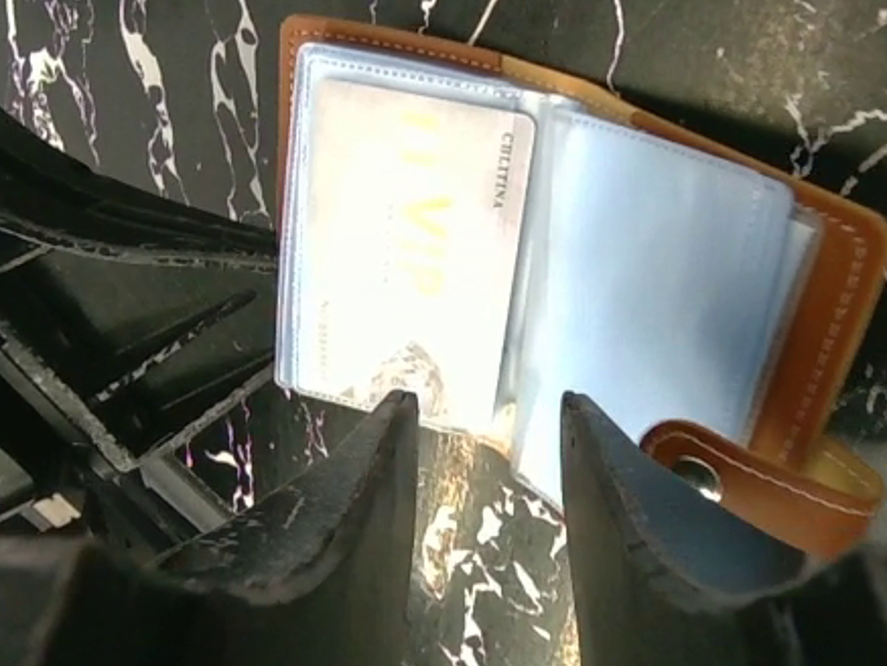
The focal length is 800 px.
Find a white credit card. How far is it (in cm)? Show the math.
Pixel: (415, 208)
Endpoints: (300, 239), (513, 271)
Apparent size = sqrt((513 - 300)^2 + (271 - 239)^2) = 215 px
Physical size: about 5.6 cm
Depth = focal length * physical size / apparent size = 800 * 5.6 / 215 = 20.8 cm
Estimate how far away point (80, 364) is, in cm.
19.5
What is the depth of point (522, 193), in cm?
18.0
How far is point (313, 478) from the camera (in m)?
0.102
